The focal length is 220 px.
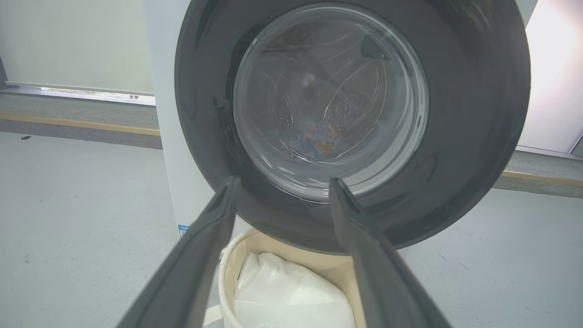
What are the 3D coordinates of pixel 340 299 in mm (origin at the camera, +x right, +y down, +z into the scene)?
(119, 321, 503)

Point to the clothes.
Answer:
(320,140)

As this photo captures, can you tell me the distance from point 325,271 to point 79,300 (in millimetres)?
635

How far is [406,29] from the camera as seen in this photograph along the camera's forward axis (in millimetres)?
338

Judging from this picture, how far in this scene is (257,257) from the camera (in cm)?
55.2

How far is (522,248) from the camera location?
0.80 m

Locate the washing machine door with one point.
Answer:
(455, 113)

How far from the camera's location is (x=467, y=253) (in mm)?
771

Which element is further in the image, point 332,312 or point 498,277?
point 498,277

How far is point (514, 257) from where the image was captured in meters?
0.76

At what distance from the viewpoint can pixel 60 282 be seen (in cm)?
57.8

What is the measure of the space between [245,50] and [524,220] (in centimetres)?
134.2

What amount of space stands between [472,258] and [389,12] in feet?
2.81

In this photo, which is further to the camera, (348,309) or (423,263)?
(423,263)

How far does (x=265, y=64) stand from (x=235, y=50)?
0.180ft

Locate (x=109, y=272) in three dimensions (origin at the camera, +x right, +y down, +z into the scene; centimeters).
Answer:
(-50.9, 32.8, 62.2)

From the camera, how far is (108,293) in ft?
1.87

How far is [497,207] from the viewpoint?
100.8cm
